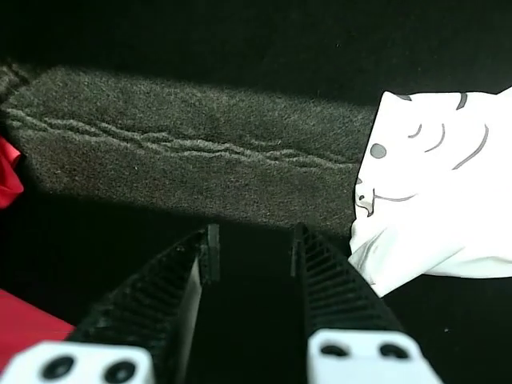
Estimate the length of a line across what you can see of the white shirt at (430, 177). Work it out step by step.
Actual size ~ 12.4 cm
Edge pixels: (430, 93), (430, 274)
Size in the image = 274 - 93 = 181 px
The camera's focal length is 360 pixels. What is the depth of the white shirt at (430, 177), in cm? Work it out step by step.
Distance from the camera = focal length * actual size / size in the image = 360 * 12.4 / 181 = 24.7 cm
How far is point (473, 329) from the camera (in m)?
0.273
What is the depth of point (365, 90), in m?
0.232
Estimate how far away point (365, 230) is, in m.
0.255
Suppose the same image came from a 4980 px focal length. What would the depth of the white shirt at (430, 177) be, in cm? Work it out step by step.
Distance from the camera = focal length * actual size / size in the image = 4980 * 12.4 / 181 = 341.2 cm
